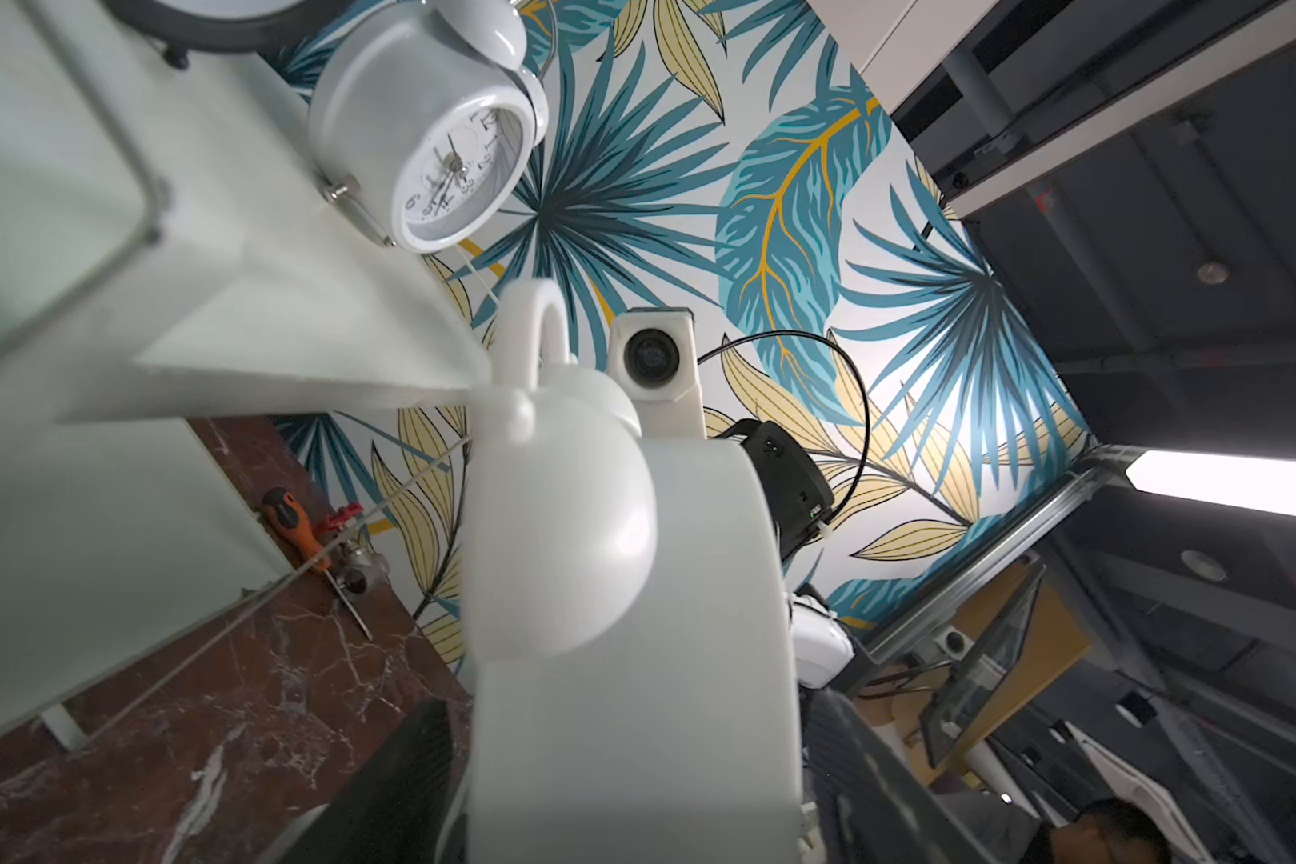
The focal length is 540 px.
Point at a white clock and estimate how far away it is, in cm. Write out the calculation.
Position in the image: (428, 112)
Edge pixels: (349, 194), (522, 23)
Apparent size = √((522 − 349)² + (194 − 23)²) = 243 px
Actual size ≈ 9.3 cm
Depth = focal length × actual size ÷ apparent size = 540 × 9.3 ÷ 243 = 20.7 cm
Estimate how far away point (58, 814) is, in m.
0.303
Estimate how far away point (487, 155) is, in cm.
25.3
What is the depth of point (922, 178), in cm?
77.4
